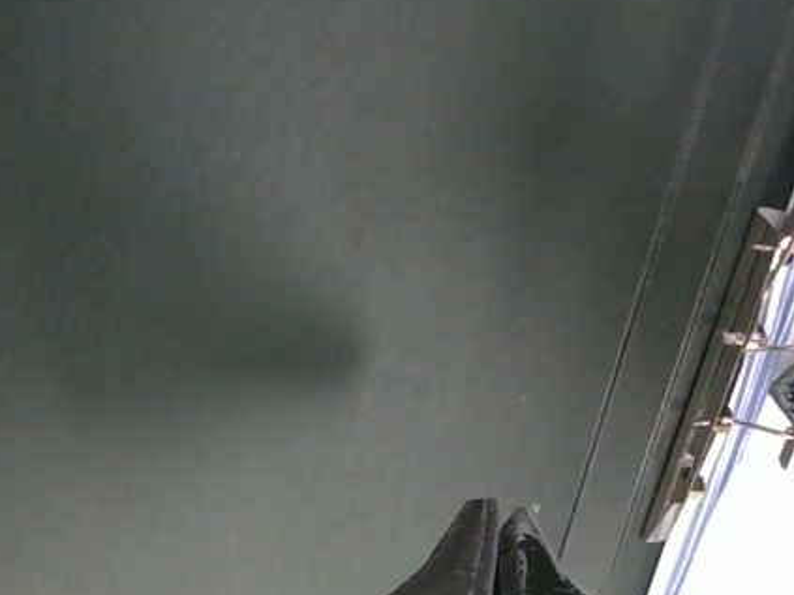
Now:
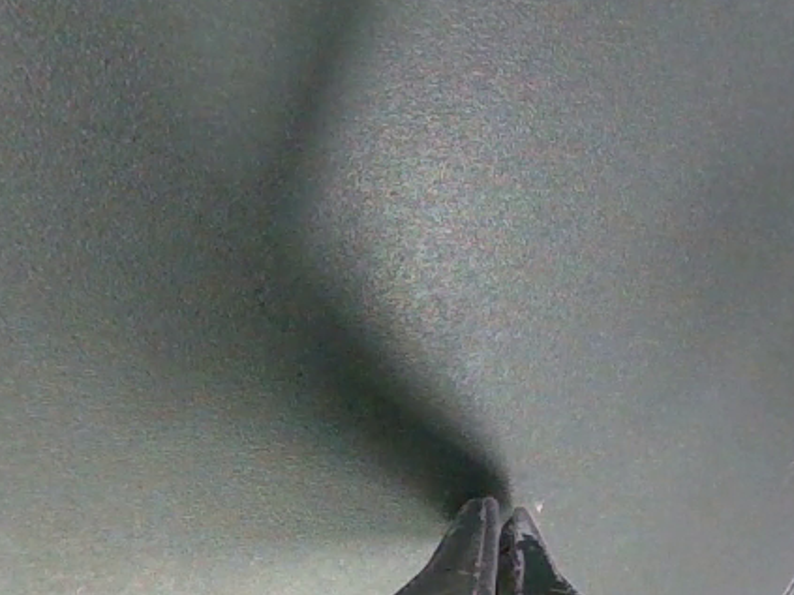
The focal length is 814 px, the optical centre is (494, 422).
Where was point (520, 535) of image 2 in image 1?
on the gripper
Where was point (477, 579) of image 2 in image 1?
on the gripper
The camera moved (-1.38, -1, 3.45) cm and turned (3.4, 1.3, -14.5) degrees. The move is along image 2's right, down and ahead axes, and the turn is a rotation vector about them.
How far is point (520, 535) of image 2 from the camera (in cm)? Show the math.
Same point in image 1: it moves with the camera, so can't triangulate
Estimated depth ≈ 12.6 cm
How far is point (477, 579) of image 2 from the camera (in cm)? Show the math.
Same point in image 1: it moves with the camera, so can't triangulate
Estimated depth ≈ 10.6 cm
